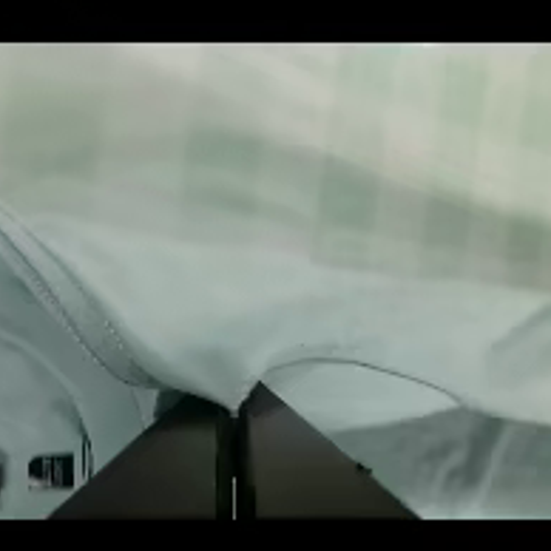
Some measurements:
The spot at pixel (487, 217) or the spot at pixel (180, 137), which one's closer?
=> the spot at pixel (180, 137)
Estimate depth: the spot at pixel (285, 120). (in centimeters)
=> around 31.8 cm
what is distance of the spot at pixel (427, 151) to the camera
(in centimeters)
=> around 37.6 cm
Along the viewing direction, how far away is the spot at pixel (237, 157)? (in centimeters)
=> around 30.5 cm
The spot at pixel (160, 86) or the spot at pixel (438, 168), farther from camera?
=> the spot at pixel (438, 168)
Straight-line distance, the spot at pixel (427, 151) to the spot at pixel (487, 217)? (in centimeters)
=> around 6.5 cm
Tell me the distance between the spot at pixel (237, 157) and the spot at pixel (438, 168). (in centimeters)
=> around 13.1 cm
